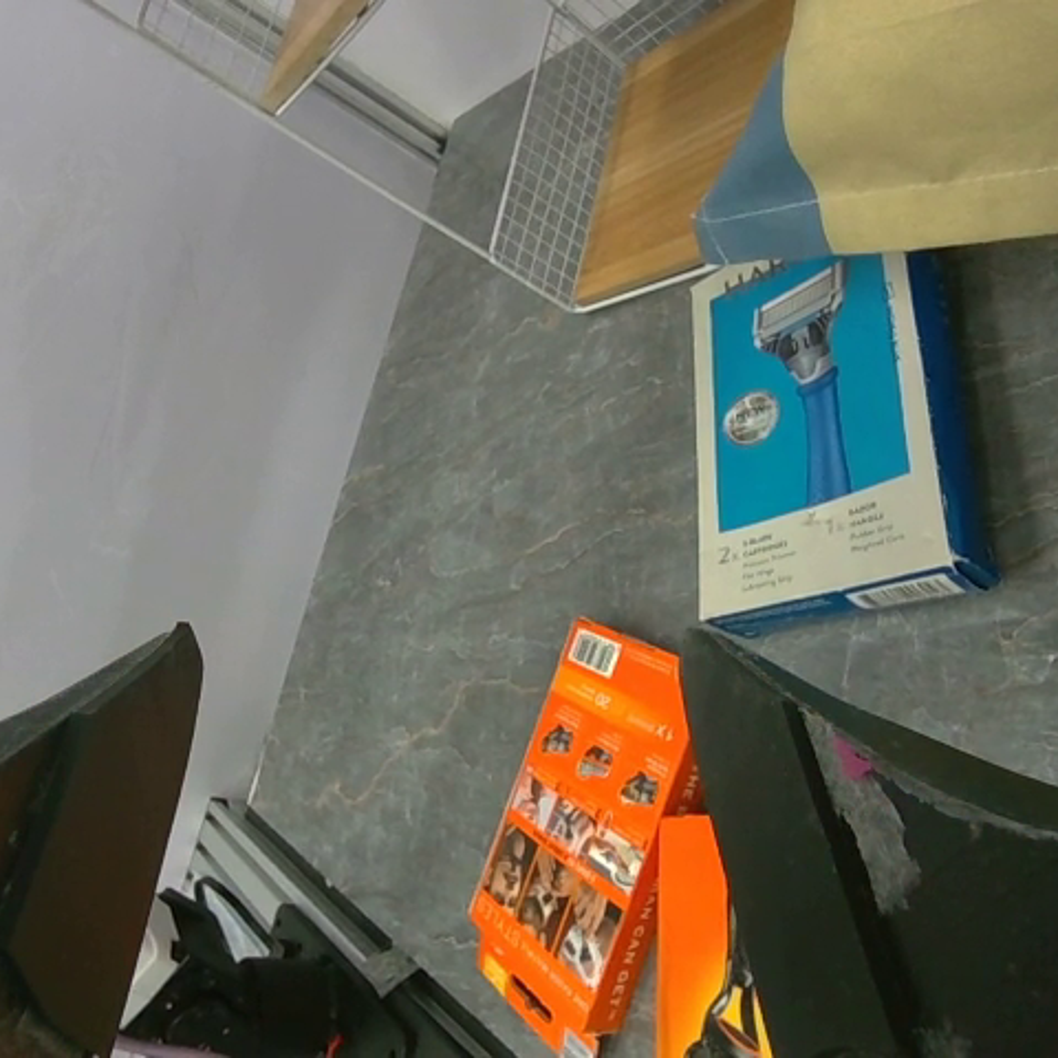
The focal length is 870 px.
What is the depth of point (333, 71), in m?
0.852
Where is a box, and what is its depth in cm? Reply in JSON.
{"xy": [838, 508], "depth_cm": 35.1}
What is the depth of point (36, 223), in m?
0.735
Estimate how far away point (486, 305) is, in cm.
70.3
